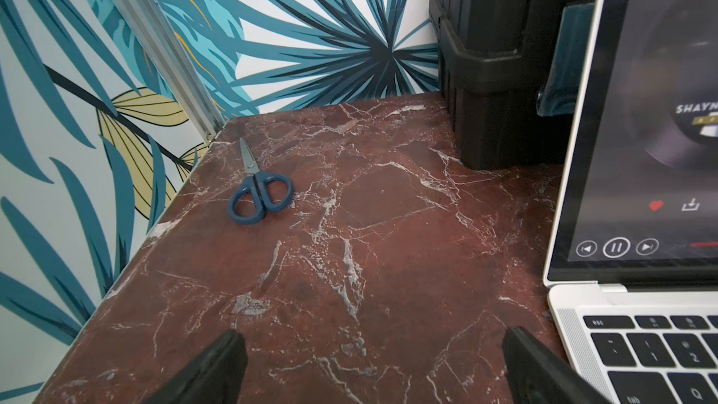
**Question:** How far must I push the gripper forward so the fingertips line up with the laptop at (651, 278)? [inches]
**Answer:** 2.7 inches.

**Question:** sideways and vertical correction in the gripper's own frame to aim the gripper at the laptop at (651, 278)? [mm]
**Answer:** Right by 180 millimetres, down by 41 millimetres.

